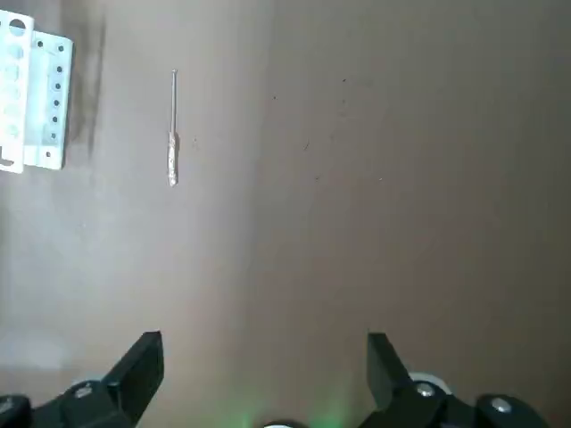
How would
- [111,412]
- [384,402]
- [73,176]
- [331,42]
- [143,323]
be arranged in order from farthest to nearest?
[143,323], [73,176], [331,42], [384,402], [111,412]

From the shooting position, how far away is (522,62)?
0.58 m

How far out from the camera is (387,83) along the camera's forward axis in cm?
58.8

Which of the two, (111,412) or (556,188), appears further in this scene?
(556,188)

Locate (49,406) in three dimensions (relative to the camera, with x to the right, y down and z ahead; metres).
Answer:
(-0.068, 0.055, 0.098)

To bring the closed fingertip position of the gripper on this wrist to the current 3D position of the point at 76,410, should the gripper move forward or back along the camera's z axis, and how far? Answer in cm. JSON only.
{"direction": "back", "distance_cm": 6.9}

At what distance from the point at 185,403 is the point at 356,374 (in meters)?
0.35

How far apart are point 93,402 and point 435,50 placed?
2.172 feet

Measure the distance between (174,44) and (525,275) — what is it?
759 millimetres

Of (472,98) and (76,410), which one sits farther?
(472,98)

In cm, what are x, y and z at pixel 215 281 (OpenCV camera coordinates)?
(-13.4, 12.4, 64.8)

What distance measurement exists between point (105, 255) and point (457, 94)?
2.275 feet

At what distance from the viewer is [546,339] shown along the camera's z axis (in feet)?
2.20

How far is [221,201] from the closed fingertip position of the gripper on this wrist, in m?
0.49

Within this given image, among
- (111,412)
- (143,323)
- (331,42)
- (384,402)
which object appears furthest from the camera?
(143,323)

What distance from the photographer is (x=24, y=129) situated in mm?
518

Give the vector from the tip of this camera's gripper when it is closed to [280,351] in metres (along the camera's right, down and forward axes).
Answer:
(-0.003, 0.212, 0.517)

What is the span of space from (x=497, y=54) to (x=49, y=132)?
30.20 inches

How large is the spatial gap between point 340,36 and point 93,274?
2.022 ft

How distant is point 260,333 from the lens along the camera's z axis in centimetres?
66.6

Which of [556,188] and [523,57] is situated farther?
[556,188]

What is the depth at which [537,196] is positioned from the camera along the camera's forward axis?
62.2 cm

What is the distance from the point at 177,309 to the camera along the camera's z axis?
65.8cm

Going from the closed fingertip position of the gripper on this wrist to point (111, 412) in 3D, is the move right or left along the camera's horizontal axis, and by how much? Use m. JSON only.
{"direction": "left", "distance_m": 0.033}

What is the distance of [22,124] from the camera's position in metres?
0.51

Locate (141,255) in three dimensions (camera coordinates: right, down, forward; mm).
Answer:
(-270, 74, 640)

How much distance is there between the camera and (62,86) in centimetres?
57.0
